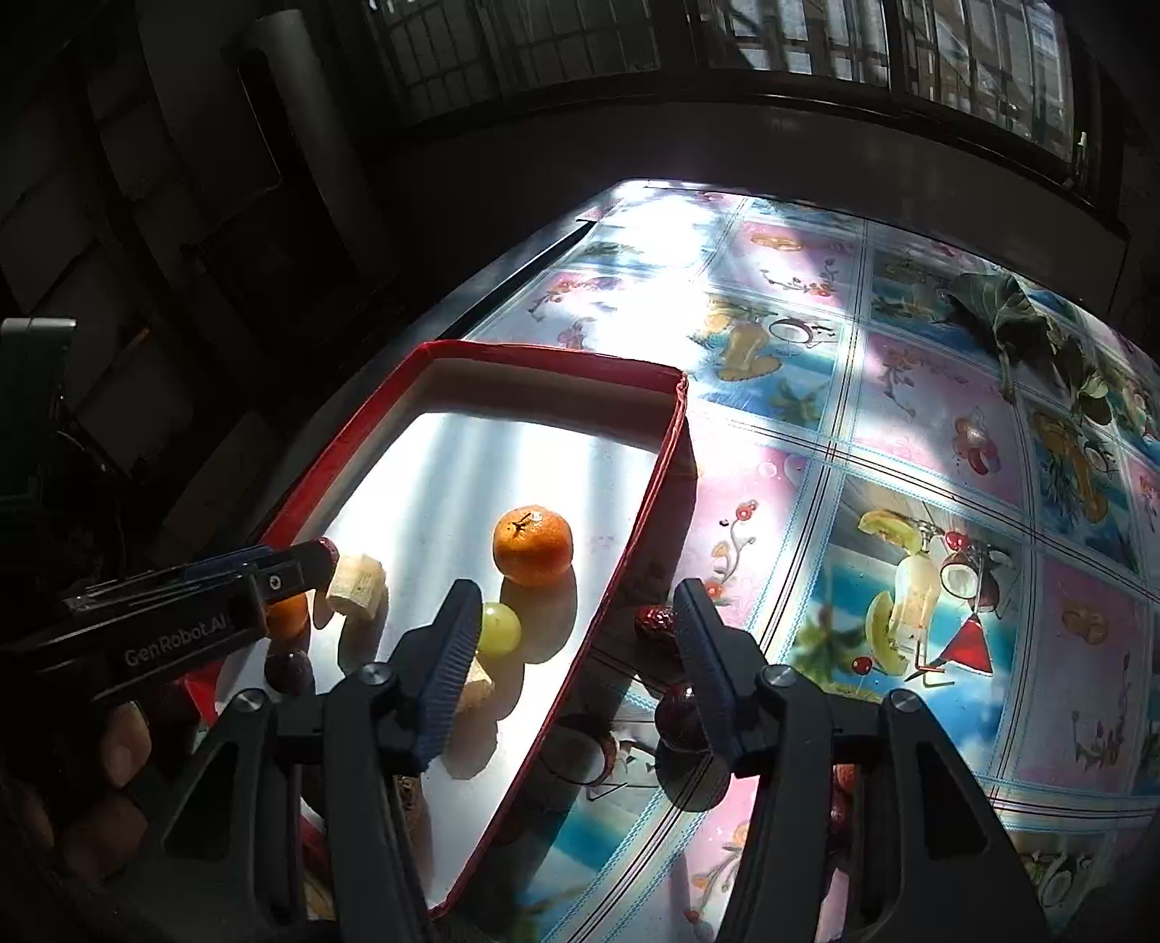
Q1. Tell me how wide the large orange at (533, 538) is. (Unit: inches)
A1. 1.3 inches

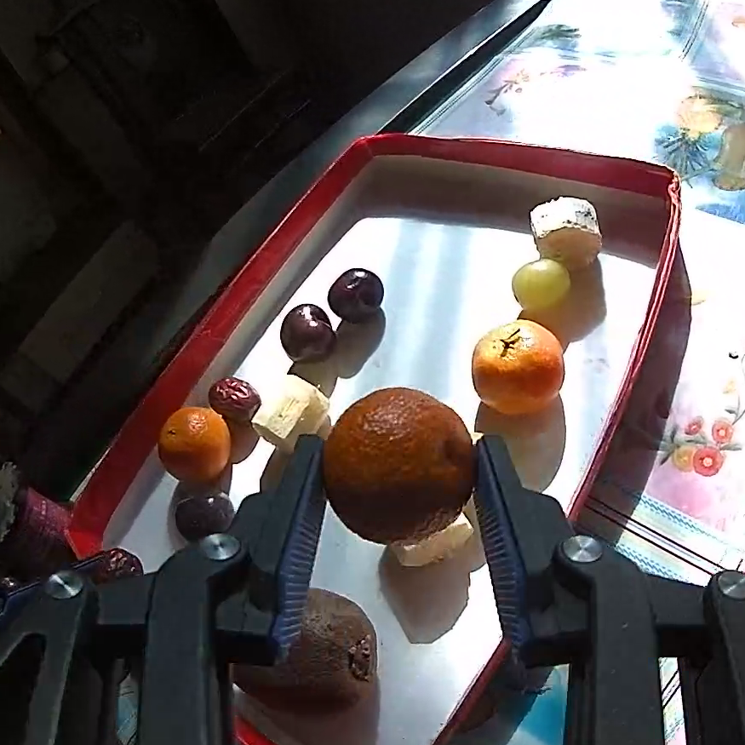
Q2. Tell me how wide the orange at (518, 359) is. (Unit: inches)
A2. 1.3 inches

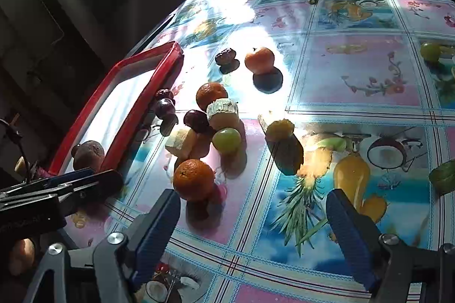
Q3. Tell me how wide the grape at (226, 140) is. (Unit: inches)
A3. 1.0 inches

